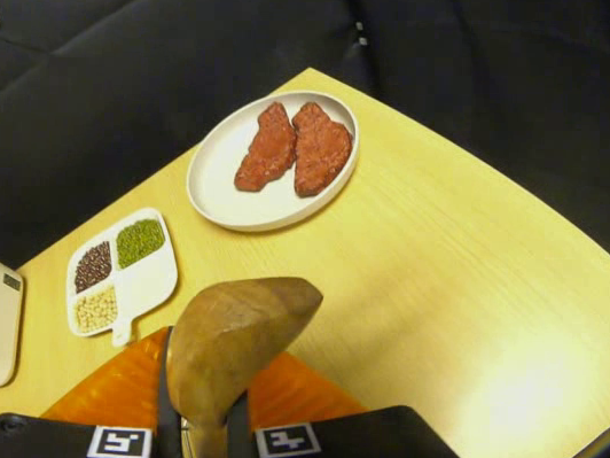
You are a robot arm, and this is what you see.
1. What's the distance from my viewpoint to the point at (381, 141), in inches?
Looks like 14.8in.
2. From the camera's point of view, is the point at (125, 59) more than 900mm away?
No
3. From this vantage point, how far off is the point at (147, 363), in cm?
Around 11.0cm.
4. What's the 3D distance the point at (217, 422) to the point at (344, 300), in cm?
Close to 21.3cm.
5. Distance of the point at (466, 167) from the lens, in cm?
I'd say 32.3cm.
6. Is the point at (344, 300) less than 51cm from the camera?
Yes
